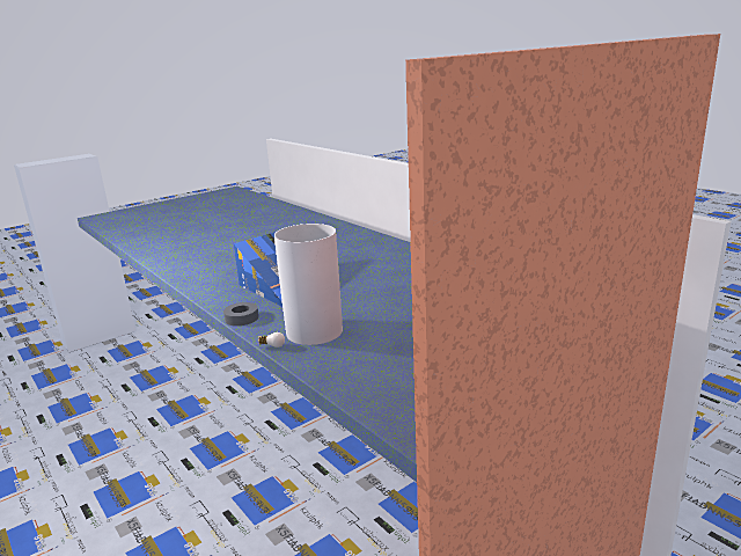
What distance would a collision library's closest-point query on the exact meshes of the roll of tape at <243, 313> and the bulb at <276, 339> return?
8.9 centimeters.
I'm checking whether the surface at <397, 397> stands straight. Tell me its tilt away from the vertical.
90 degrees.
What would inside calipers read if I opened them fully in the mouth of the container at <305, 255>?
9.5 centimeters.
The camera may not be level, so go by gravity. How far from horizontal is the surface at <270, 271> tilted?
27 degrees.
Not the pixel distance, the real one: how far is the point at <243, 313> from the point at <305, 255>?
21.3 centimeters.
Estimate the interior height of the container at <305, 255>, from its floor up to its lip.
17.5 centimeters.
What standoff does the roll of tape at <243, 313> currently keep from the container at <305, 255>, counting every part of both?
7.4 centimeters.
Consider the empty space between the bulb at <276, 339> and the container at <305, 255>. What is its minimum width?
1.3 centimeters.
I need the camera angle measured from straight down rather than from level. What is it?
68 degrees.
